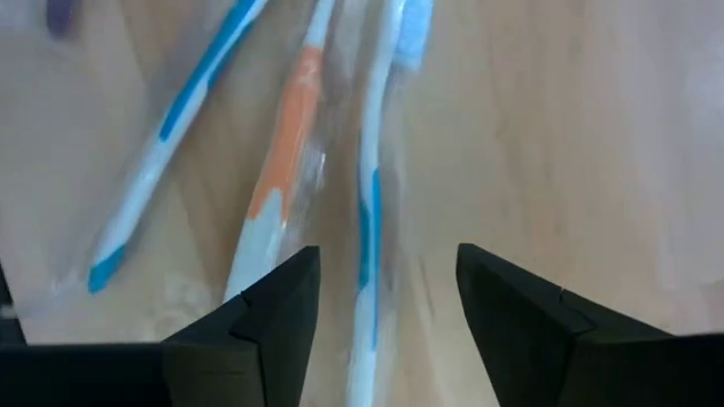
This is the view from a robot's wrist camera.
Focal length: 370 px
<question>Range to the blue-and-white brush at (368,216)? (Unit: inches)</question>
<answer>5.0 inches.</answer>
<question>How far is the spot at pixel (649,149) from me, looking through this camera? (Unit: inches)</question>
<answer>5.3 inches.</answer>
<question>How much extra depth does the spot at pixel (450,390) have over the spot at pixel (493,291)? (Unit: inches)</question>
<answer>2.1 inches.</answer>
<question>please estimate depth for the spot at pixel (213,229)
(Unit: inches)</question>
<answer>5.2 inches.</answer>
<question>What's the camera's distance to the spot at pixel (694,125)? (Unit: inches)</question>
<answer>5.3 inches.</answer>
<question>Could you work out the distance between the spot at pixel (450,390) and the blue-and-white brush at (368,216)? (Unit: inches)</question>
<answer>2.9 inches.</answer>
